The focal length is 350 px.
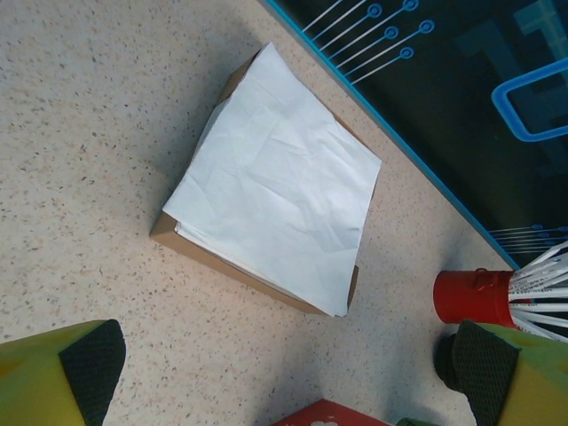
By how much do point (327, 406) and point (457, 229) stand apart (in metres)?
0.45

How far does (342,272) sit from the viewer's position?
1.193 feet

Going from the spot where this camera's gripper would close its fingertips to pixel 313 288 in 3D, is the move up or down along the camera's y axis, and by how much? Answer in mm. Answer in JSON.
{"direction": "down", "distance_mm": 40}

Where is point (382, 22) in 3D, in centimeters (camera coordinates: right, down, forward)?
(12.6, -24.5, 44.1)

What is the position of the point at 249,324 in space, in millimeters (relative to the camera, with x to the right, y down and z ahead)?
(-35, 116, 358)

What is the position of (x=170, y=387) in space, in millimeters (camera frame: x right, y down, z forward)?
(-99, 153, 300)

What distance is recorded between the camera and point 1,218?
0.801 ft

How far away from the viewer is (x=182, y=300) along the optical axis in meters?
0.32

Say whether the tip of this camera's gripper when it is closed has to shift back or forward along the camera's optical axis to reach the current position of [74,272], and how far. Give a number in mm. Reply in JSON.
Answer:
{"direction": "forward", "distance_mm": 175}

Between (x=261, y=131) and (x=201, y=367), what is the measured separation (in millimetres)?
228

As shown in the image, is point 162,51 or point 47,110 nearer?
point 47,110

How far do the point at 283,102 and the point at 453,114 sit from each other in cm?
32.6

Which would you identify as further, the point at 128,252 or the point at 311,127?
the point at 311,127

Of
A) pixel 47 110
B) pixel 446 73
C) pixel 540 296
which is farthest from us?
pixel 540 296

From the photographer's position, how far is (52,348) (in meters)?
0.07

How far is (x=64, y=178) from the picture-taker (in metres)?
0.27

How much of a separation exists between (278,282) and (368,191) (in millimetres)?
173

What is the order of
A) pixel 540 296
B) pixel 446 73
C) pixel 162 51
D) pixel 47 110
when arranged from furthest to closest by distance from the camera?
pixel 540 296 → pixel 446 73 → pixel 162 51 → pixel 47 110

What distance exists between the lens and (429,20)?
420 millimetres

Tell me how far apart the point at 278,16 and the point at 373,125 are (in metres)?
0.21

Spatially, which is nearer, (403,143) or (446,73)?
(446,73)

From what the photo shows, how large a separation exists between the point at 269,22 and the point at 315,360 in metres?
0.42

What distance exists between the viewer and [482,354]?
3.17 inches

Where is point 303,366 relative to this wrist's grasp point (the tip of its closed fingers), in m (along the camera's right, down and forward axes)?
(0.022, 0.143, 0.301)

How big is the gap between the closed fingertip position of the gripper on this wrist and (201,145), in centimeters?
22.3

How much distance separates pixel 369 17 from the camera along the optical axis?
43.9cm

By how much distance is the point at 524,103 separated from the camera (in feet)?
1.57
